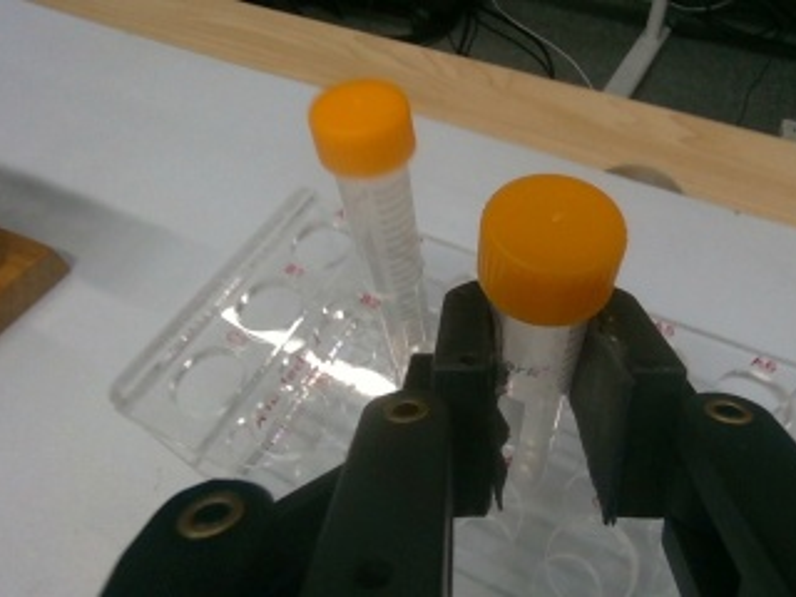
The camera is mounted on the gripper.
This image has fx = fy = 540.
Jaw opening for the orange cap near x=553, y=225? Roughly is fine.

Around 0.02 m, I'd say.

Distance of the orange cap near x=553, y=225 from the lens? Roughly is fine.

It's roughly 0.08 m from the lens.

